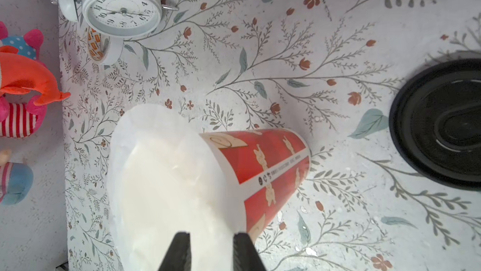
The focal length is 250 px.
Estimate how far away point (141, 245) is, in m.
0.151
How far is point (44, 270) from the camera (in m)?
0.663
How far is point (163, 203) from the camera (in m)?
0.139
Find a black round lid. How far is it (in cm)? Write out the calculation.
Pixel: (477, 117)
Edges: (476, 59), (476, 189)
Apparent size = 189 - 59 = 130 px
True size: about 8.8 cm
Depth = focal length * true size / apparent size = 250 * 8.8 / 130 = 16.9 cm
